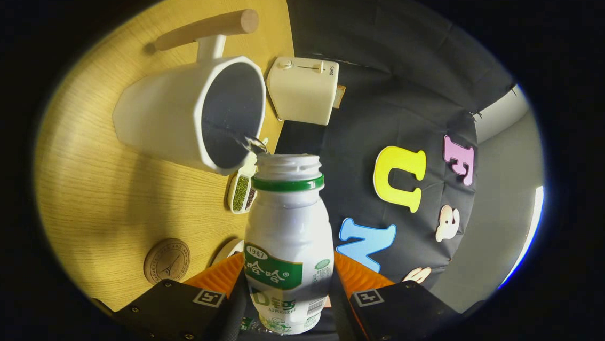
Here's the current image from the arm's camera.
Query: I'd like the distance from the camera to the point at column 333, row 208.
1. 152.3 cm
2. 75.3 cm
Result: 2
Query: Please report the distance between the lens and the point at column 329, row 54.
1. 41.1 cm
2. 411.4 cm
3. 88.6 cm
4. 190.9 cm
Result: 3
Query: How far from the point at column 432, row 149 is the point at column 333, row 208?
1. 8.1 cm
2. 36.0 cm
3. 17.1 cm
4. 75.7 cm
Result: 4
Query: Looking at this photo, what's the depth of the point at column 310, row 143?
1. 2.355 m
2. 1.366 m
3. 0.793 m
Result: 3
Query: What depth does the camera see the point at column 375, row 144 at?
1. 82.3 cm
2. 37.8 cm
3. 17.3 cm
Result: 1
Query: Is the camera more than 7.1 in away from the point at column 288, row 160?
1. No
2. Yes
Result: 1
